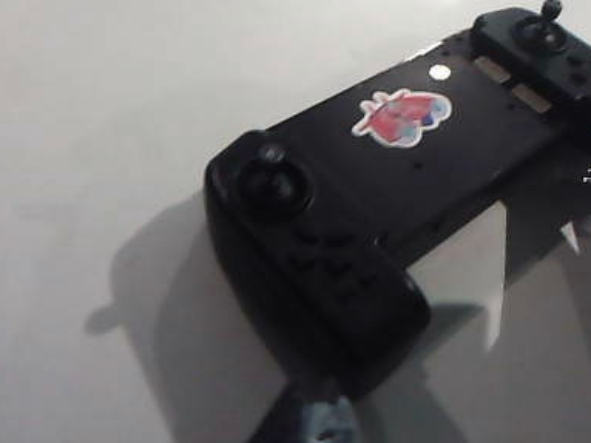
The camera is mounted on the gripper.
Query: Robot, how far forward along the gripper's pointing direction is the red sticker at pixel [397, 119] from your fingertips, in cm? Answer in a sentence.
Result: Along where the gripper points, the separation between its tips and the red sticker at pixel [397, 119] is 22 centimeters.
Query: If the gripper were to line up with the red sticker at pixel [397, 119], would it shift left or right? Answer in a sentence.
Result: To grasp the red sticker at pixel [397, 119], the jaws have to slide right.
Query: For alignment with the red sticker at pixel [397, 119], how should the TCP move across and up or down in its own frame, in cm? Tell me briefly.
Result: Move the gripper 2 centimeters right and 8 centimeters down.
